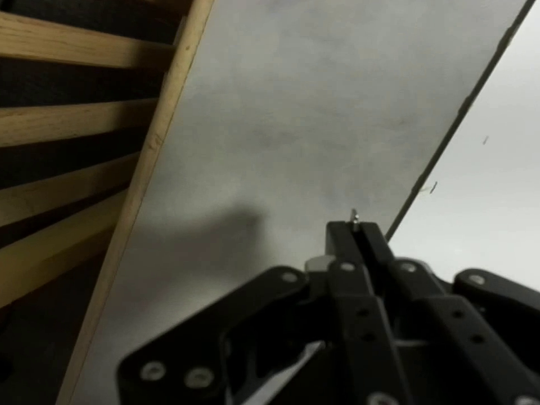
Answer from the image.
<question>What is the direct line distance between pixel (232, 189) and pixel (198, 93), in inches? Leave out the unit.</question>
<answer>2.4</answer>
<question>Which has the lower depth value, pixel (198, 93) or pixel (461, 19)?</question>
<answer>pixel (461, 19)</answer>
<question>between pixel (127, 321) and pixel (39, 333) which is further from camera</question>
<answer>pixel (39, 333)</answer>
